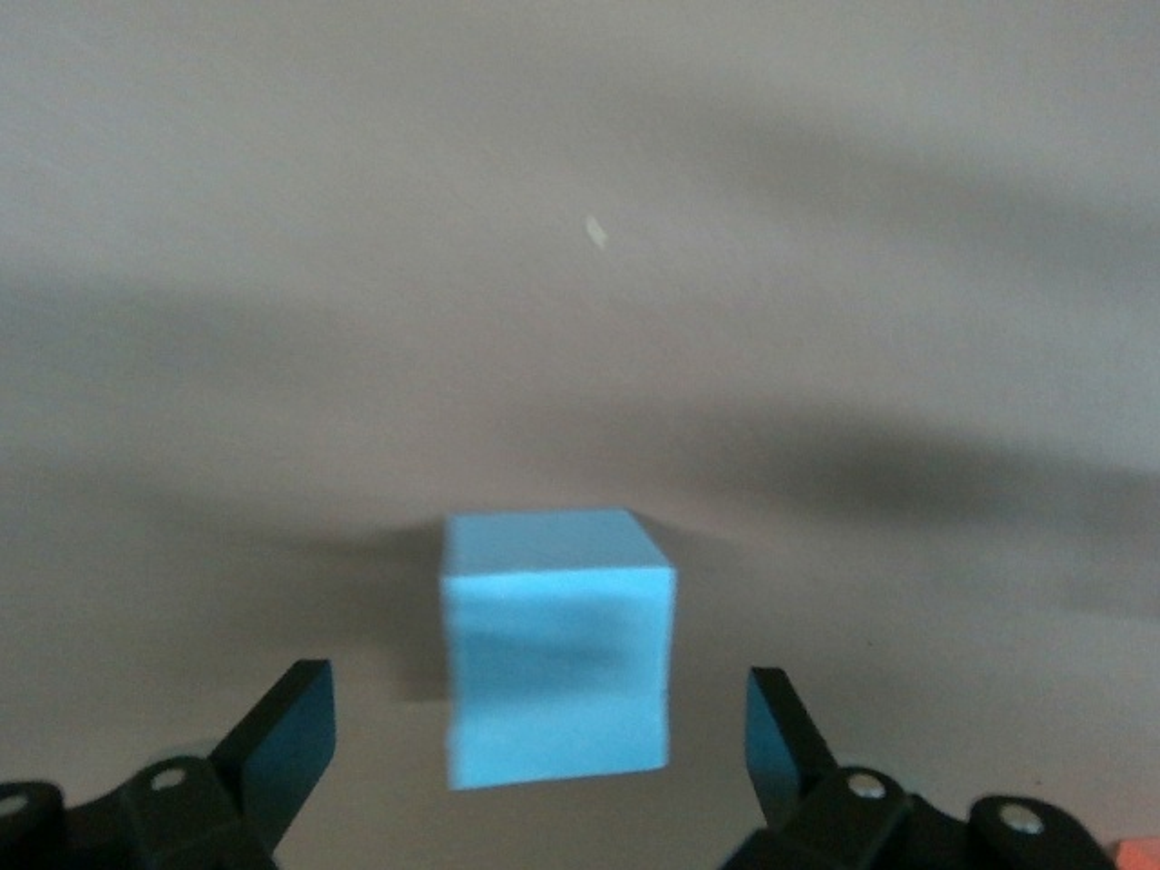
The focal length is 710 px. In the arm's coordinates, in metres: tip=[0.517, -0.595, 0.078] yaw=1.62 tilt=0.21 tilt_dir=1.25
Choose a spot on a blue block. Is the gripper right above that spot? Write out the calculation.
Blue block: pixel (557, 644)
Going straight down, the gripper lands at: (531, 670)
Offset right in the image ≈ 0.007 m
Offset up in the image ≈ 0.007 m
Image right, in the arm's axes = (cos(yaw), sin(yaw)) = (cos(1.62), sin(1.62)) = (-0.049, 0.999)
Image up, in the arm's axes = (-sin(yaw), cos(yaw)) = (-0.999, -0.049)
Move = offset right × image right + offset up × image up = 0.007 × (-0.049, 0.999) + 0.007 × (-0.999, -0.049) = (-0.007, 0.007) m
New position = tip + move = (0.517, -0.595) + (-0.007, 0.007) = (0.510, -0.588) m
Length of the move = √((-0.007)² + 0.007²) = 0.010 m
Lined up (within 0.02 m)? 0.010 < 0.02, so yes
